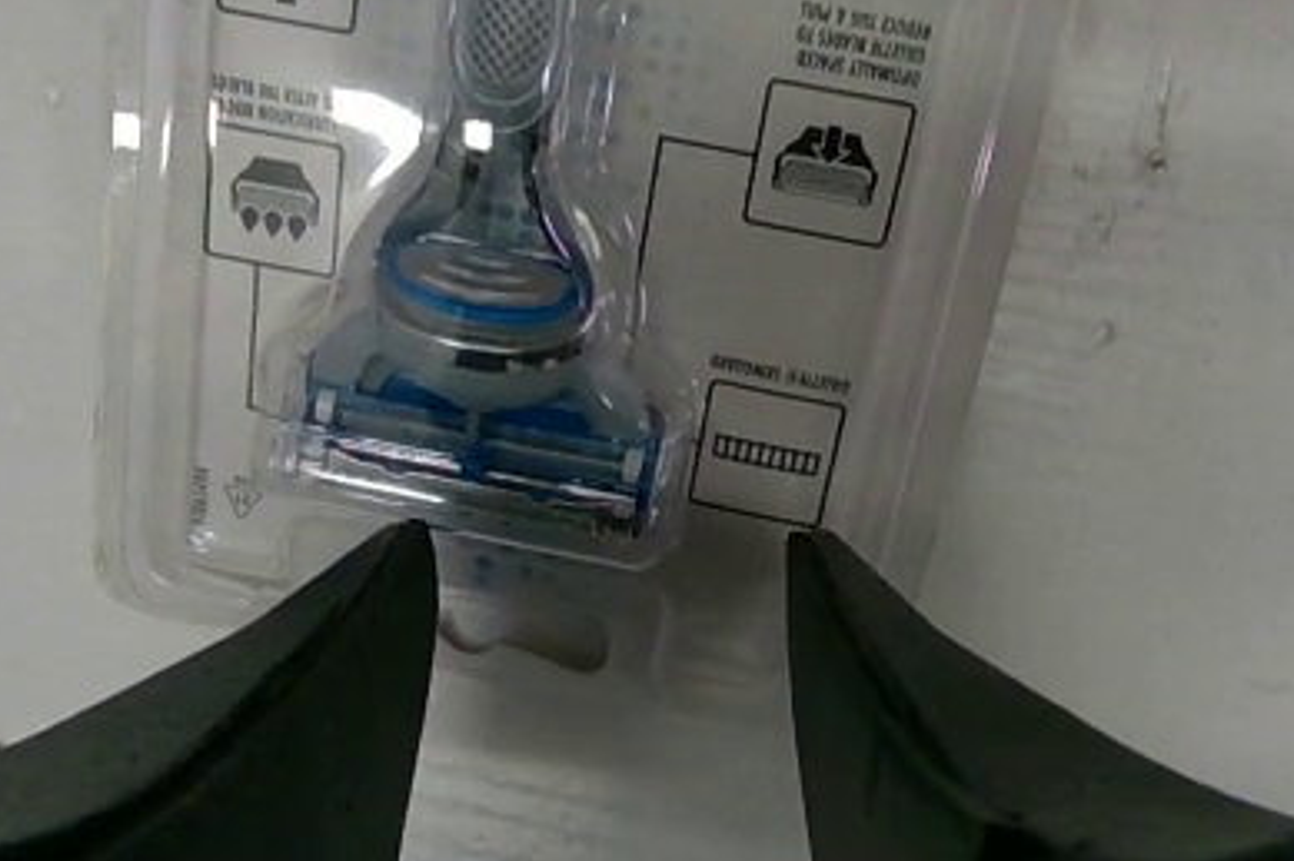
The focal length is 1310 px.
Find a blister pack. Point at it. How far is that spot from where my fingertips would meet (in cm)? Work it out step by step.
Where the fingertips would meet: pixel (614, 551), depth ≈ 14.9 cm
Blister pack: pixel (700, 34), depth ≈ 15.6 cm
Ahead = object depth - fingertip depth = 15.6 - 14.9 = 0.7 cm
Right of the fingertips ≈ 1.0 cm
Down from the fingertips ≈ -6.1 cm
Distance = sqrt(ahead^2 + right^2 + down^2) = sqrt(0.7^2 + 1.0^2 + (-6.1)^2) = 6.2 cm
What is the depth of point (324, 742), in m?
0.102
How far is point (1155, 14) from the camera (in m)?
0.154
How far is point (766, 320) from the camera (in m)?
0.162
